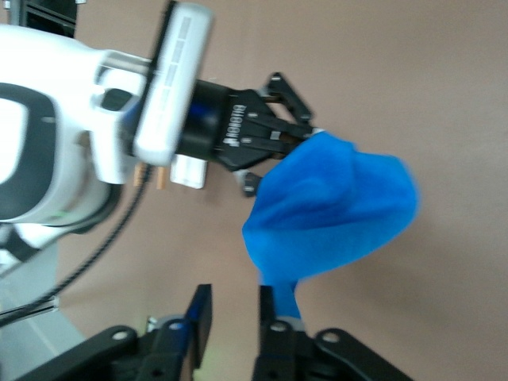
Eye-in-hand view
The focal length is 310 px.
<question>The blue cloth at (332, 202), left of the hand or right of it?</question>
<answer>right</answer>
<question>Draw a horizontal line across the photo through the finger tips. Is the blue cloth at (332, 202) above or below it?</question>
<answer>above</answer>
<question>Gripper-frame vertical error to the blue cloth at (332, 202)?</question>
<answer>up by 5.0 cm</answer>
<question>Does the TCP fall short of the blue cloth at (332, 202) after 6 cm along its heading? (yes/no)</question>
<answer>no</answer>
